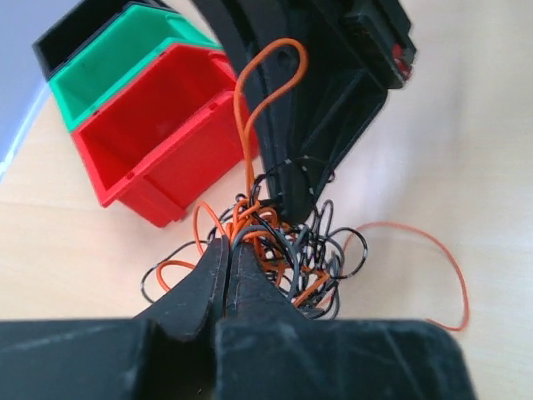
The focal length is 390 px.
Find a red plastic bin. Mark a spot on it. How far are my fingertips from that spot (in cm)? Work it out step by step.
Where the fingertips would meet: at (233, 247), depth ≈ 14.9 cm
Red plastic bin: at (178, 136), depth ≈ 31.7 cm
Forward = object depth − fingertip depth = 31.7 − 14.9 = 16.8 cm
Right of the fingertips ≈ -5.1 cm
Down from the fingertips ≈ -7.1 cm
Straight-line distance = √(forward² + right² + down²) = √(16.8² + (-5.1)² + (-7.1)²) = 18.9 cm
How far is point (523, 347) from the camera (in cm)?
22.8
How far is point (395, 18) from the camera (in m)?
0.174
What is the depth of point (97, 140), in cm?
39.9
